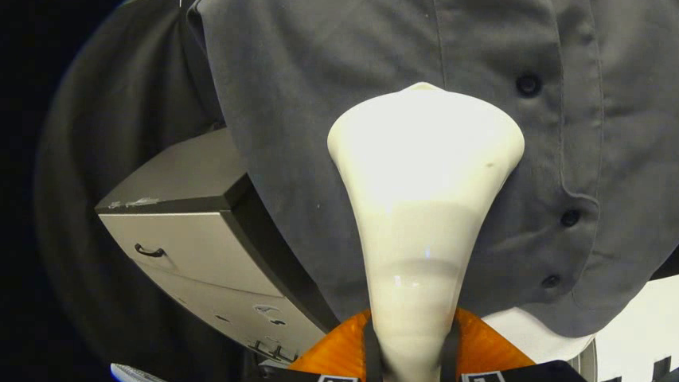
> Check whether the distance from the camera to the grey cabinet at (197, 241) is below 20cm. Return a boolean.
False
